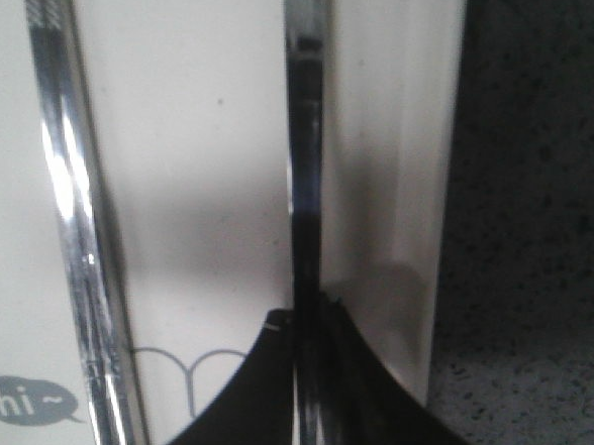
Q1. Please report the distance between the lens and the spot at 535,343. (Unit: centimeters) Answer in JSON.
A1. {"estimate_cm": 12.8}

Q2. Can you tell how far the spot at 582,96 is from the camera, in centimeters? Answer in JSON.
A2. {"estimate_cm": 10.6}

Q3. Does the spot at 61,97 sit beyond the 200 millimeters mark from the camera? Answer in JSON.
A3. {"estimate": false}

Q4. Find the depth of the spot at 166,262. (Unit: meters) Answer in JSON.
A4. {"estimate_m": 0.128}

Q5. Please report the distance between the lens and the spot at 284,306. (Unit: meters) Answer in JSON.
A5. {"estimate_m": 0.130}

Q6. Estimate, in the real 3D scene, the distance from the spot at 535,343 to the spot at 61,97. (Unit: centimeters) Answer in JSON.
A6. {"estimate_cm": 13.0}

